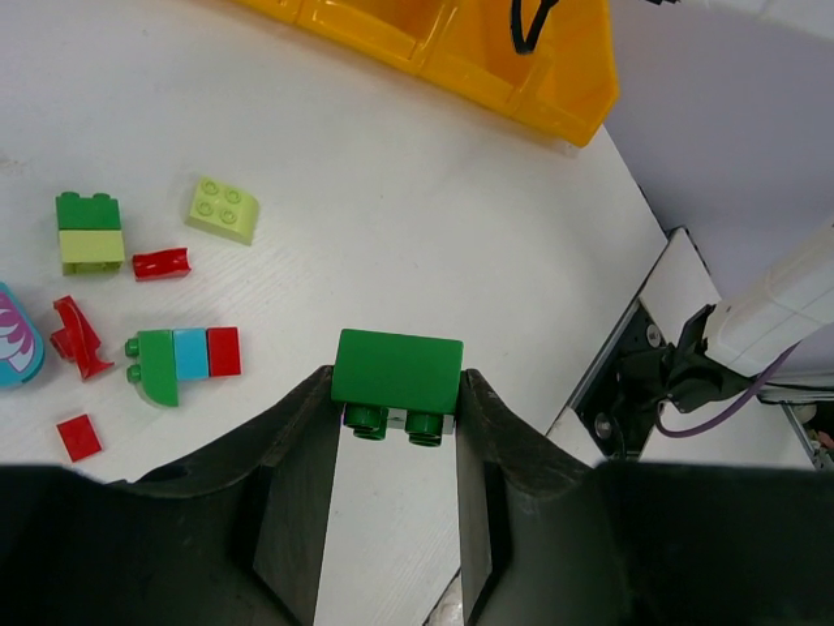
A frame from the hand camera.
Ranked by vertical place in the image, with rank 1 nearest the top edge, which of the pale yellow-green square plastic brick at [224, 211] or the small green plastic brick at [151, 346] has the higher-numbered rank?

The small green plastic brick.

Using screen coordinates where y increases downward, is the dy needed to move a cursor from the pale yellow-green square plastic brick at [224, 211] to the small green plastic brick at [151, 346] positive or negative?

Positive.

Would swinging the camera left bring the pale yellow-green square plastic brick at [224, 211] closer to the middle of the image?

Yes.

